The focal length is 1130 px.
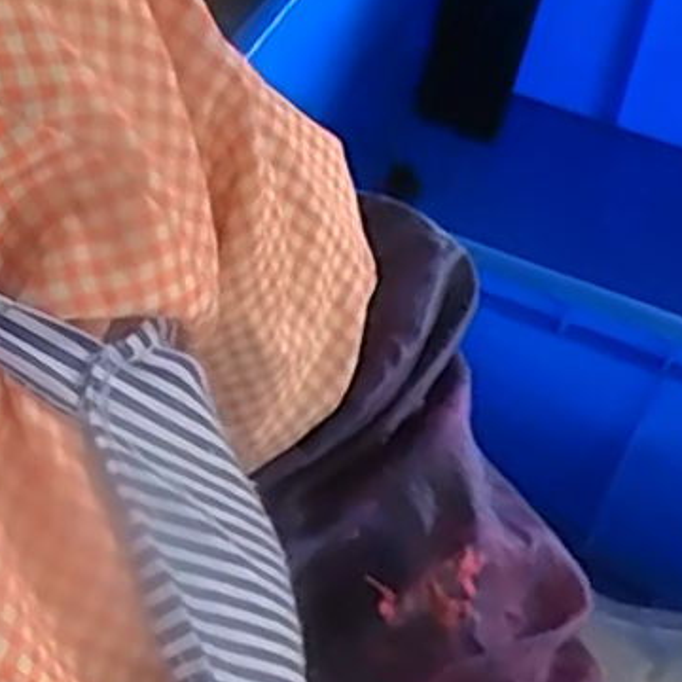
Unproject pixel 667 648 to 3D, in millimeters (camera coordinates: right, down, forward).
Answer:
(174, 165, 604)

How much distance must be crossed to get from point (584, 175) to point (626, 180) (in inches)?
1.47

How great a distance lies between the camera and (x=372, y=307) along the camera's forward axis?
1.262 ft

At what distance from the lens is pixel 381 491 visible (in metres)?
0.36

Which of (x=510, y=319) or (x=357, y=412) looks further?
(x=510, y=319)

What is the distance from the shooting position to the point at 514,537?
0.38 metres

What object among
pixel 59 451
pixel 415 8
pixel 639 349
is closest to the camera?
pixel 59 451

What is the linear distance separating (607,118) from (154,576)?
0.85m

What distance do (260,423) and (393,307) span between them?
6.6 cm

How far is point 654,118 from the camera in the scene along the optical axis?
3.232ft

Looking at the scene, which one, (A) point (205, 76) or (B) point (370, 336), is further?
(B) point (370, 336)

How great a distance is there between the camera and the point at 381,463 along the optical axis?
0.37 m

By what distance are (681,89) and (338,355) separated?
687mm

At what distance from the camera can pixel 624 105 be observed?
98.8 centimetres

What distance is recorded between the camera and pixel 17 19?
0.22m

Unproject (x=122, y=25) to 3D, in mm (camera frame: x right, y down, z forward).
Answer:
(-48, -69, 251)

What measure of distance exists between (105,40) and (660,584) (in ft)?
1.97

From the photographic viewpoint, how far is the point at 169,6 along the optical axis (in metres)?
0.27

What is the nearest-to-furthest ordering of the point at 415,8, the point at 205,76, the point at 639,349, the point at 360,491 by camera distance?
the point at 205,76, the point at 360,491, the point at 639,349, the point at 415,8

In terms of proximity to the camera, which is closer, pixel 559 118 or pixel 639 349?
pixel 639 349

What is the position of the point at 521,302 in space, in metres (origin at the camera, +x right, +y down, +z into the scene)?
(0.095, -0.020, 0.604)

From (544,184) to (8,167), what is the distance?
0.88 meters

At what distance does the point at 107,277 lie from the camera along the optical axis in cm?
23.3
